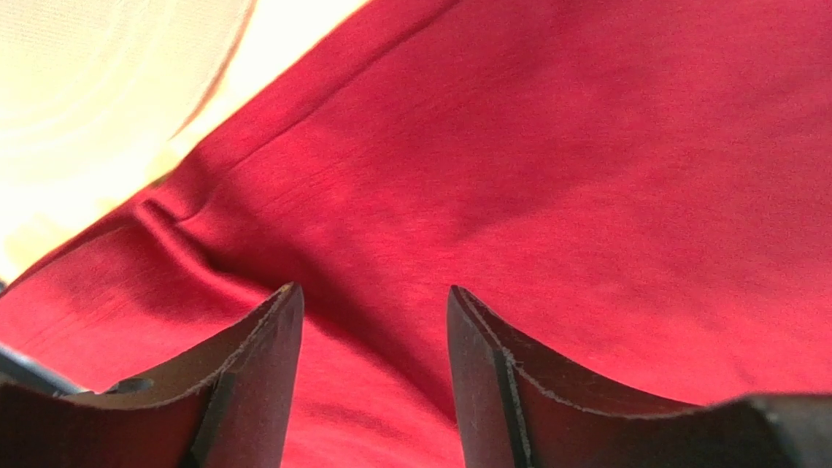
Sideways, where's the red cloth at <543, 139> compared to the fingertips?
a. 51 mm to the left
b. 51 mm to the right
b

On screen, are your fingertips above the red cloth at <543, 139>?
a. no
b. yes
a

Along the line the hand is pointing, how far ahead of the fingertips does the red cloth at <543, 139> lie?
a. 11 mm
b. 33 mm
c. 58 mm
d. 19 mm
b

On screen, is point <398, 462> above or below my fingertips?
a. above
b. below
b

